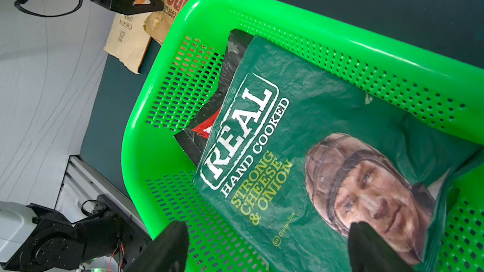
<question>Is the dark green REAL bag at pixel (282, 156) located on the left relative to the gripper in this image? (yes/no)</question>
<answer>no</answer>
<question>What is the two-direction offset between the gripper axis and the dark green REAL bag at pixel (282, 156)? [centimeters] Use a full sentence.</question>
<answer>To center the dark green REAL bag at pixel (282, 156) on the tool axis, the gripper moves 1.8 centimeters right and 5.7 centimeters down.</answer>
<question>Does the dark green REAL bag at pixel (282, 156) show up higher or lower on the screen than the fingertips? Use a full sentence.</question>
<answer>The dark green REAL bag at pixel (282, 156) is higher in the image.</answer>
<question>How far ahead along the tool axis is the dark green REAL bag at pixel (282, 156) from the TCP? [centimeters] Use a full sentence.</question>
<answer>The forward offset of the dark green REAL bag at pixel (282, 156) from the gripper's fingertips along the approach axis is 12.4 centimeters.</answer>
